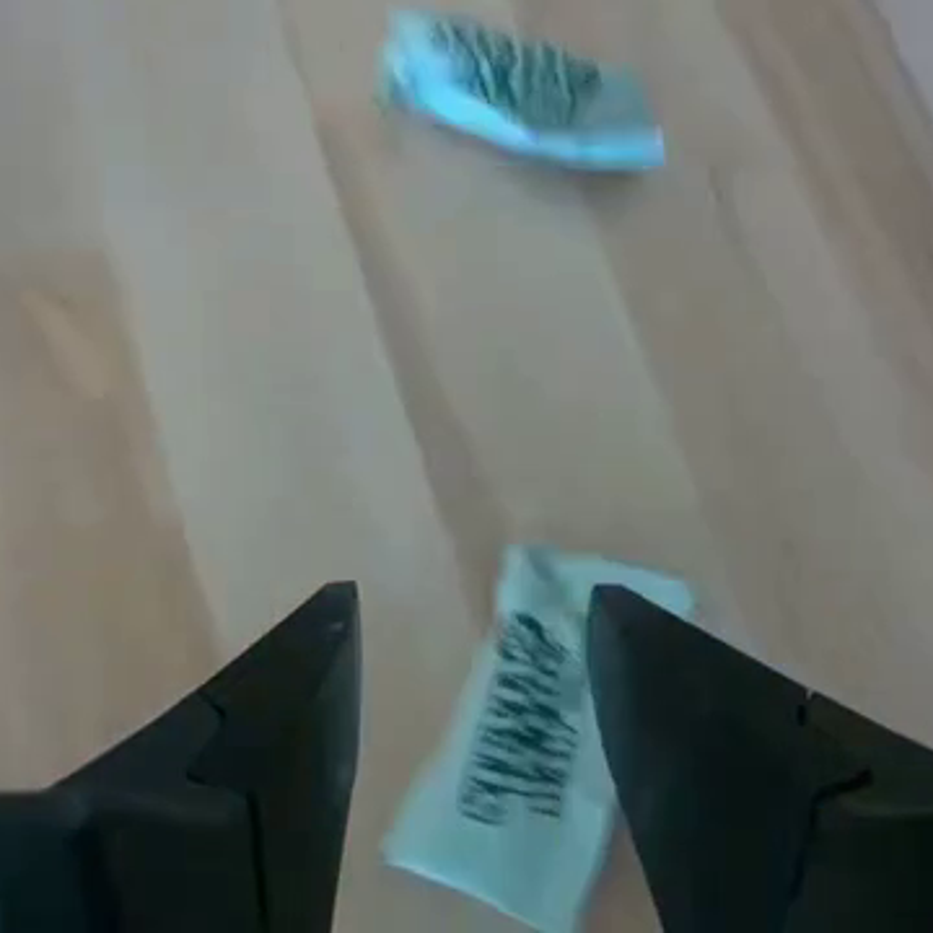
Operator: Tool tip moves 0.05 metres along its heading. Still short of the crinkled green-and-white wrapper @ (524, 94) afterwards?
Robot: yes
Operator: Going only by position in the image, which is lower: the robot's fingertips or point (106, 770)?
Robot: point (106, 770)
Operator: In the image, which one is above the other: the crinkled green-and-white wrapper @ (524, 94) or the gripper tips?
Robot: the crinkled green-and-white wrapper @ (524, 94)
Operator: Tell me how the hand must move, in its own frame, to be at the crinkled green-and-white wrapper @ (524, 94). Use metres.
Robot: right 0.013 metres / up 0.069 metres / forward 0.077 metres
